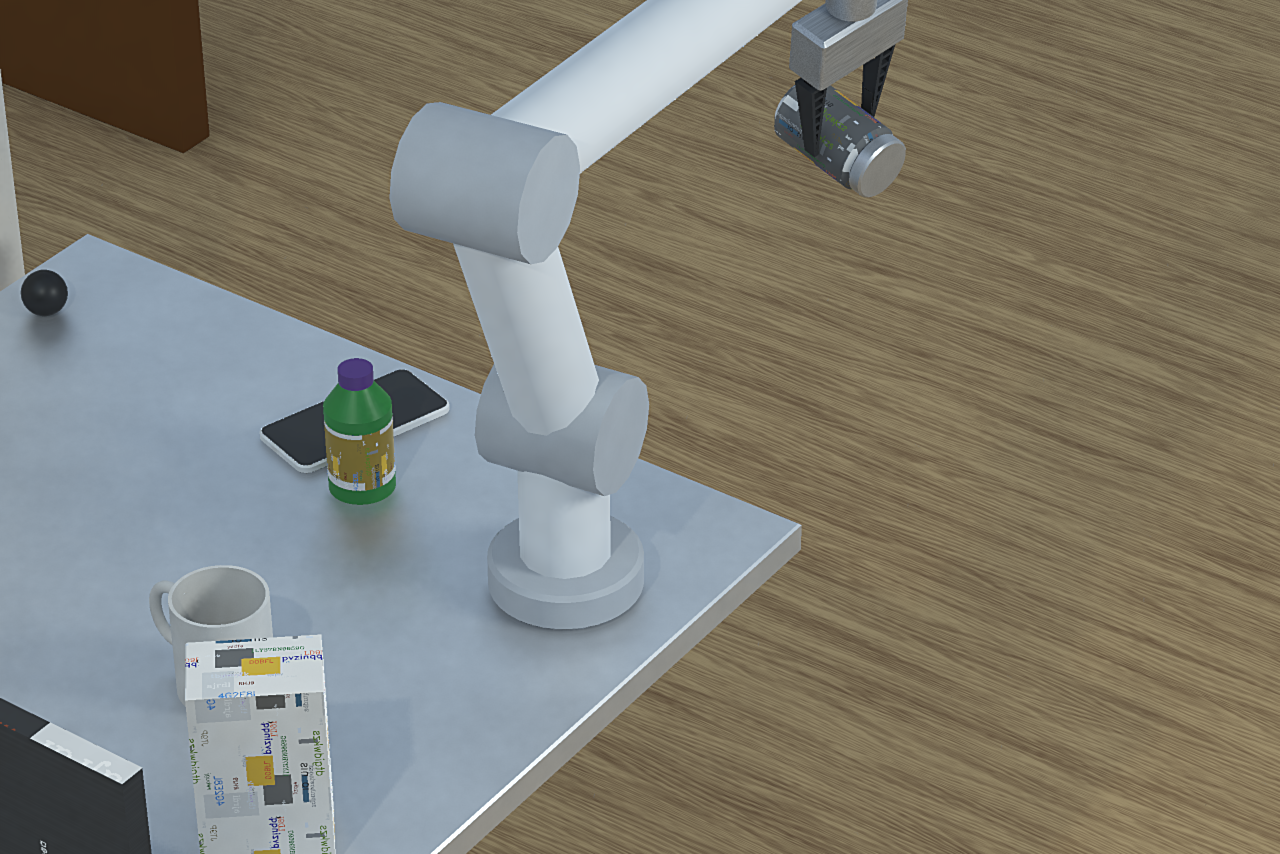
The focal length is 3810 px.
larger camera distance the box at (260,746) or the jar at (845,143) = the jar
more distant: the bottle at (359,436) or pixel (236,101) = pixel (236,101)
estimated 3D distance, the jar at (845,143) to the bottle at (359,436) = 0.54 metres
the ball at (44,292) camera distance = 3.46 metres
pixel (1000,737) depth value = 4.39 metres
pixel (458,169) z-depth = 2.77 metres
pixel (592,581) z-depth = 3.10 metres
